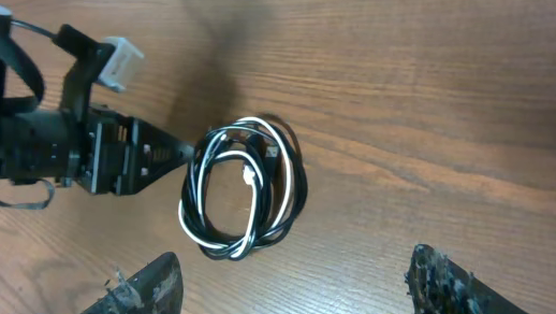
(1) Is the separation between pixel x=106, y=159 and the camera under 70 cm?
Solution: yes
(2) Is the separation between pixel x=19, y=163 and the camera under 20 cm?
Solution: no
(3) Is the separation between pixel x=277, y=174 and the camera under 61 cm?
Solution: yes
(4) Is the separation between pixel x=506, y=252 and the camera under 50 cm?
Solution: yes
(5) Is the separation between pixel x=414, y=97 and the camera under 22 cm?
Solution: no
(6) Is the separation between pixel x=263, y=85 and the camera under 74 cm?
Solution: yes
